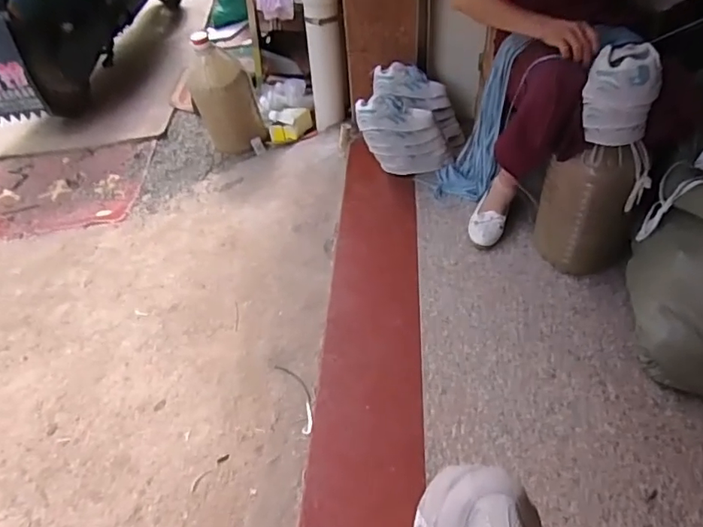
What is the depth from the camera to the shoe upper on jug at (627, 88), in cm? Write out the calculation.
Edges: (622, 45), (622, 146)
Actual size across the line of sight ≈ 20.3 cm
Size in the image = 146 - 45 = 101 px
Focal length ≈ 530 px
Depth = focal length · actual size / size in the image = 530 · 20.3 / 101 = 106.5 cm
